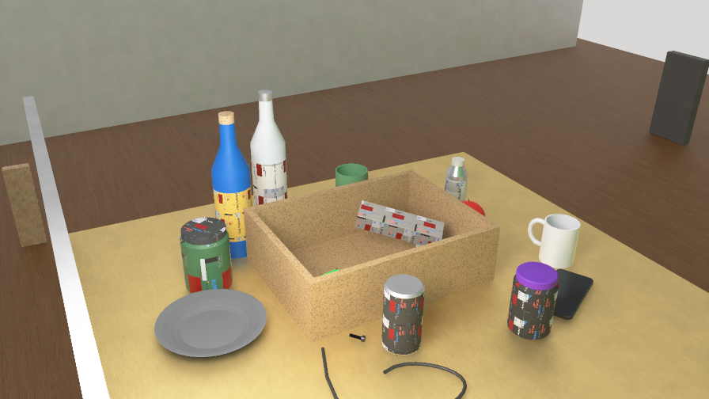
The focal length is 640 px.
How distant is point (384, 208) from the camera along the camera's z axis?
1.293 m

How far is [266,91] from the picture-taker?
1.358m

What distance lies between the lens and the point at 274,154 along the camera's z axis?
1.383 meters

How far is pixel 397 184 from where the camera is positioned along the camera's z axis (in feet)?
4.686

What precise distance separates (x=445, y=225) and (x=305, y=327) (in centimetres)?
40.6

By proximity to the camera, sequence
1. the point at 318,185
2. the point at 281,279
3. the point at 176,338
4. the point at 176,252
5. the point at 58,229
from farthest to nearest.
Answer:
the point at 318,185 → the point at 176,252 → the point at 281,279 → the point at 176,338 → the point at 58,229

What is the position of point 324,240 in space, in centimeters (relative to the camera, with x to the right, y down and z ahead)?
(-6.6, 8.8, 138.7)

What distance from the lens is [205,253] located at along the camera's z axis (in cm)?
116.1

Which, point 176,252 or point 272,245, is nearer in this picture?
point 272,245

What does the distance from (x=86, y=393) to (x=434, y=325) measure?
0.698m

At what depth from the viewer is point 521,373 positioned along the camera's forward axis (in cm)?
103.2

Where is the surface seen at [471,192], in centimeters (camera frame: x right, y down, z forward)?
(29.4, -1.7, 162.0)

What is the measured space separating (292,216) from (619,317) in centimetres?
65.3

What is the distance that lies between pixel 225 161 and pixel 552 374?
2.303ft

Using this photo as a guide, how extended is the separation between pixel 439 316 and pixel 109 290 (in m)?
0.623

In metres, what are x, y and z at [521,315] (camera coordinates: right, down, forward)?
(0.282, 0.196, 1.088)

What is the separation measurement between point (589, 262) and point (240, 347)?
73.8cm

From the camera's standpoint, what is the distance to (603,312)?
117.9cm

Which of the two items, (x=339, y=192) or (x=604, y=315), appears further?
(x=339, y=192)

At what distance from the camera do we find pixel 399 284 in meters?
1.037

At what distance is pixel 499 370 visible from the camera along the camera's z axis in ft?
3.405

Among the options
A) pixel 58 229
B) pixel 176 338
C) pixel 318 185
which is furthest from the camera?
pixel 318 185

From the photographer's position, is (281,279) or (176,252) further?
(176,252)
